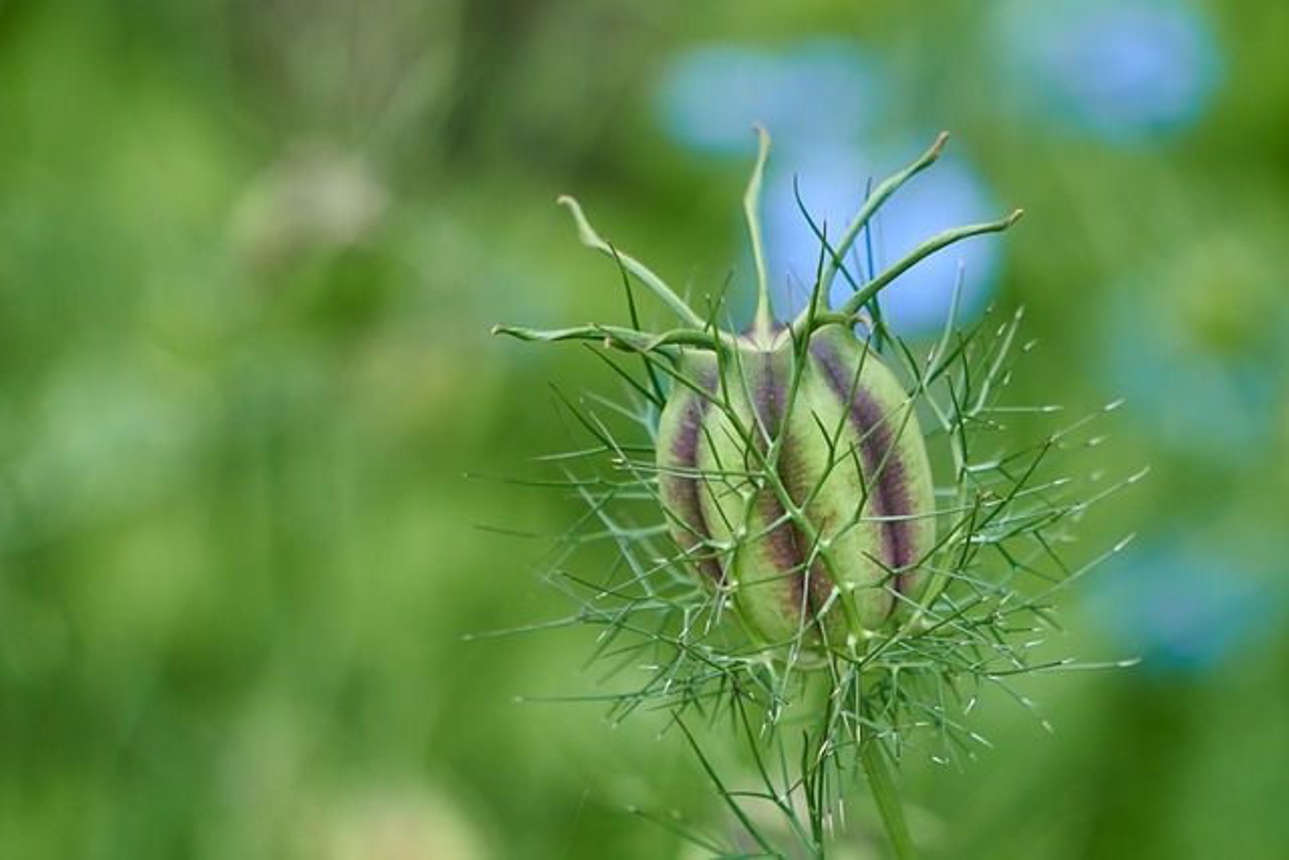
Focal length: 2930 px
- the nigella seed pod near [788, 444] longest visible dimension: 4.4 cm.
- the nigella seed pod near [788, 444] grasp width: 2.4 cm.
